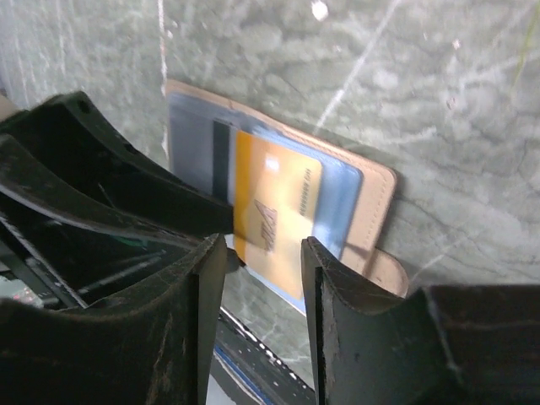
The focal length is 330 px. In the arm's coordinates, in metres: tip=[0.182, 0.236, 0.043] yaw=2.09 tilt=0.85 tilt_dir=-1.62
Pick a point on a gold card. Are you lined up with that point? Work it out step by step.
Gold card: at (278, 179)
Where the gripper would land, going straight down: (305, 217)
Gap right in the picture ≈ -0.018 m
Gap up in the picture ≈ 0.015 m
Picture right, in the arm's axes = (cos(yaw), sin(yaw)) = (cos(2.09), sin(2.09)) = (-0.496, 0.868)
Picture up, in the arm's axes = (-sin(yaw), cos(yaw)) = (-0.868, -0.496)
Move = gap right × picture right + gap up × picture up = -0.018 × (-0.496, 0.868) + 0.015 × (-0.868, -0.496) = (-0.004, -0.023) m
Goal = tip + move = (0.182, 0.236) + (-0.004, -0.023) = (0.178, 0.213) m
Length of the move = √((-0.004)² + (-0.023)²) = 0.023 m
Lined up (within 0.02 m)? 0.023 ≥ 0.02, so no
